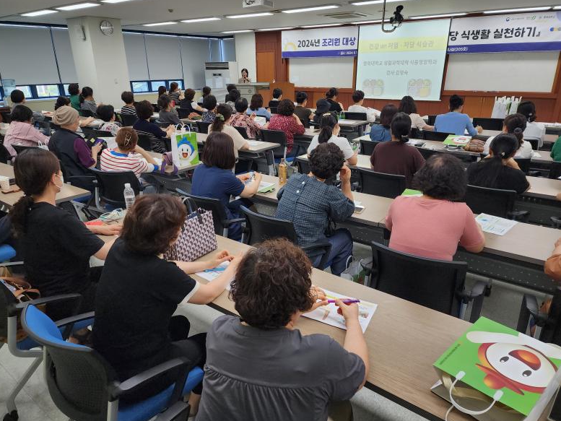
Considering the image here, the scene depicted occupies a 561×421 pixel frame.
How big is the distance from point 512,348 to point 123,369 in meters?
1.40

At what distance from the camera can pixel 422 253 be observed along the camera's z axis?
2.03m

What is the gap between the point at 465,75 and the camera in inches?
388

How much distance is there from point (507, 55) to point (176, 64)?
1118 cm

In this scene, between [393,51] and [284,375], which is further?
[393,51]

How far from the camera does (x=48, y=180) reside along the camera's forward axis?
1.90m

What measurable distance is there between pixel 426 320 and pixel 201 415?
3.28 feet

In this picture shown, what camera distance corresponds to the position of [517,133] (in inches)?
155

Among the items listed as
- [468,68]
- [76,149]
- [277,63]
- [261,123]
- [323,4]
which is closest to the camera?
[76,149]

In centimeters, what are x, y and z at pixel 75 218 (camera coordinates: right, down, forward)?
(-103, 4, 185)

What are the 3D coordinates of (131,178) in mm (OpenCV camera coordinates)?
(-1415, -302, 3512)

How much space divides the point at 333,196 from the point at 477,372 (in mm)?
1478

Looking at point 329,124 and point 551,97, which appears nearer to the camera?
point 329,124

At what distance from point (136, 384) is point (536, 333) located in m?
1.87

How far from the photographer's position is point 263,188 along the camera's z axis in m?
3.39

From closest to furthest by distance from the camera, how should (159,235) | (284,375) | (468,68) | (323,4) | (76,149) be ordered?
(284,375), (159,235), (76,149), (323,4), (468,68)

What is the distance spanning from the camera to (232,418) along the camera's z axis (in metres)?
0.98

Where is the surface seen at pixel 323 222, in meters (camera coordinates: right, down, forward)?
(0.30, 0.08, 2.53)

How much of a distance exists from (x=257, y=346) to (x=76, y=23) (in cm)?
1125

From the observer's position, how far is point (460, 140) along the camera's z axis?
503 cm

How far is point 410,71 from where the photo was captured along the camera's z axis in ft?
34.6

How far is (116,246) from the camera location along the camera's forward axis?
1470 mm

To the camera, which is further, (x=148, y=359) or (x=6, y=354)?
(x=6, y=354)
